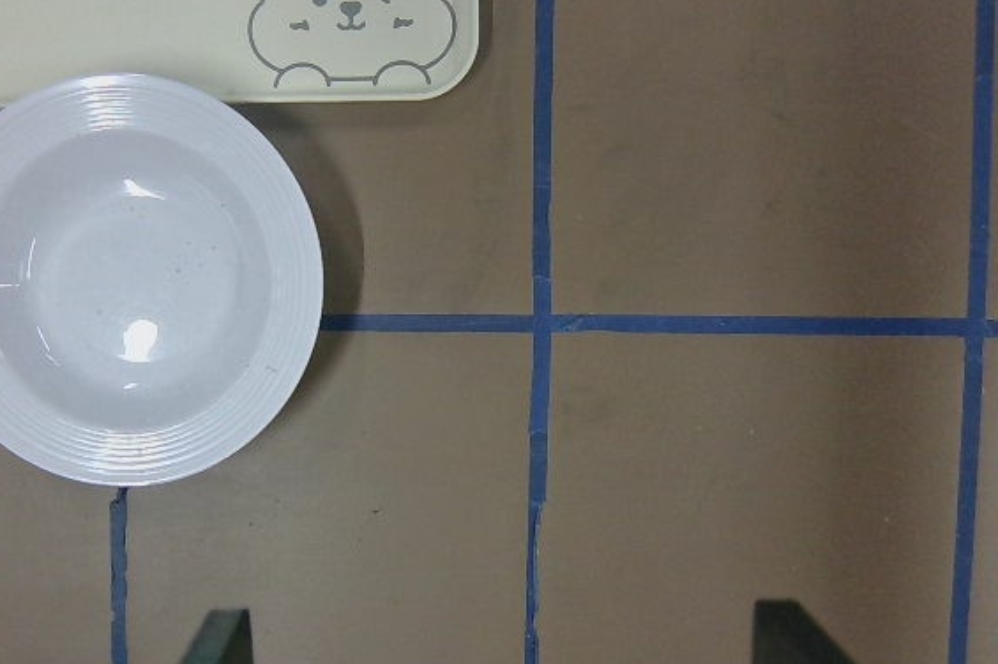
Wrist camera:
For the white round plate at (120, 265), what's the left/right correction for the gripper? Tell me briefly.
Best guess: 7.6 inches to the left.
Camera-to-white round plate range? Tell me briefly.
18.4 inches from the camera.
